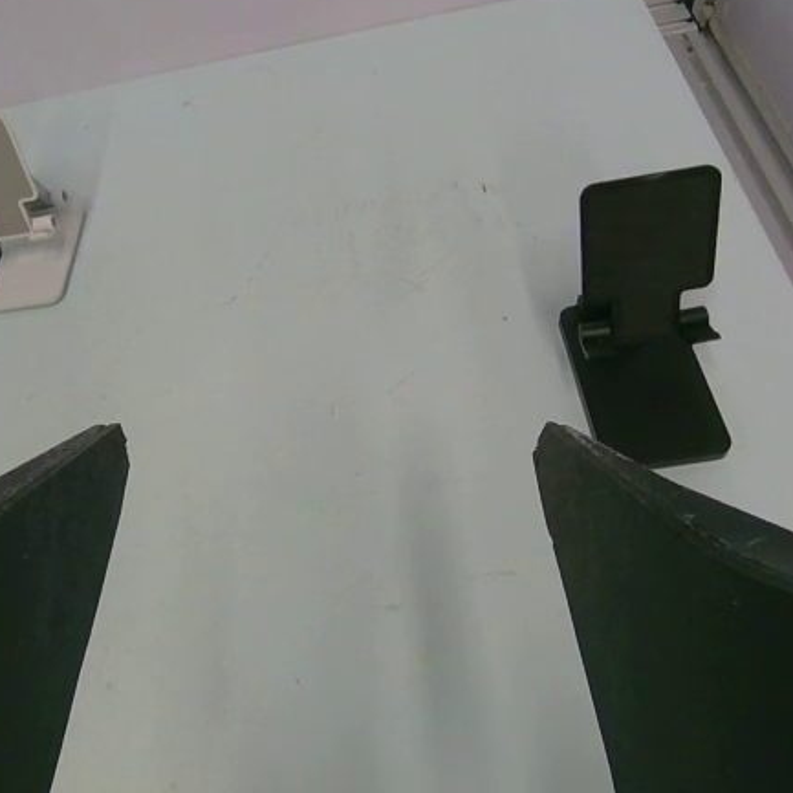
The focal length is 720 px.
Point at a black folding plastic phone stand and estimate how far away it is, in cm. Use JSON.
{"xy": [649, 226], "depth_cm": 35.8}
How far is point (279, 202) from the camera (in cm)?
57.2
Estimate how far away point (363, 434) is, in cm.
44.6
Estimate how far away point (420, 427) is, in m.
0.441
